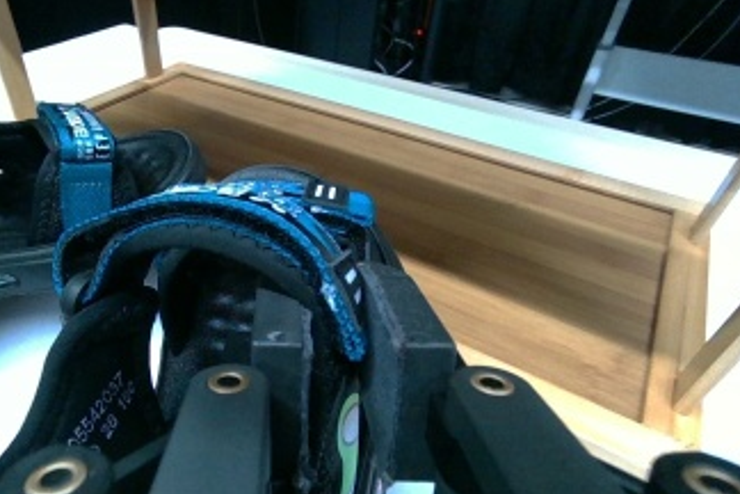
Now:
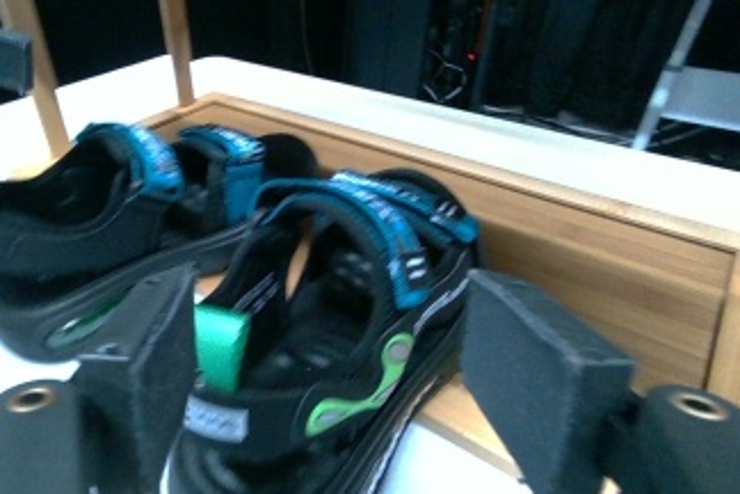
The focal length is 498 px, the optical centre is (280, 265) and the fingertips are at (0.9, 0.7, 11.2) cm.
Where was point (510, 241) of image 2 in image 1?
[484, 207]
